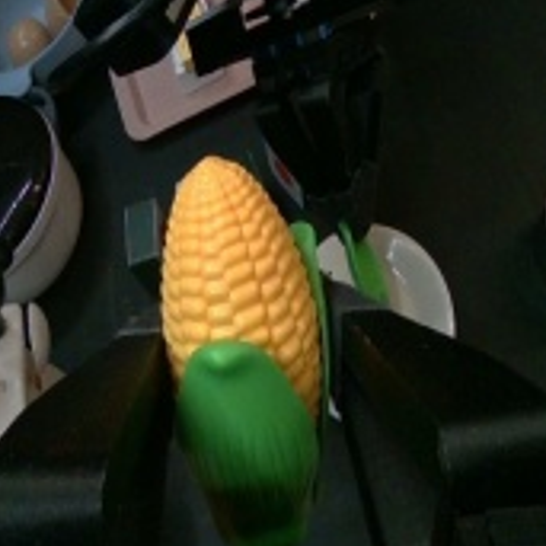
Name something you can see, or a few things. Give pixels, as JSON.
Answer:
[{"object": "corn cob", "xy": [237, 295]}]

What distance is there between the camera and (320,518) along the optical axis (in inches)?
13.01

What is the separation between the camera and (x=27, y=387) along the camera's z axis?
280mm

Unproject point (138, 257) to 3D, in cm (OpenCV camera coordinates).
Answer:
(-10.1, -0.9, 37.2)

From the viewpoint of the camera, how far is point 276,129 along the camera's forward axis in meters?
0.196

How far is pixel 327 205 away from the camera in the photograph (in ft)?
0.696

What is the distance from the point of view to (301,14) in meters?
0.177

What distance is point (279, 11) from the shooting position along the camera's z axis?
178mm

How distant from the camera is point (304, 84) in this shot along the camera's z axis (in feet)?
0.606

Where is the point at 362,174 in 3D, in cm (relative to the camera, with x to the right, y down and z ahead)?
(3.7, -3.1, 20.8)

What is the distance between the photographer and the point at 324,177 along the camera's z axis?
21.0 centimetres
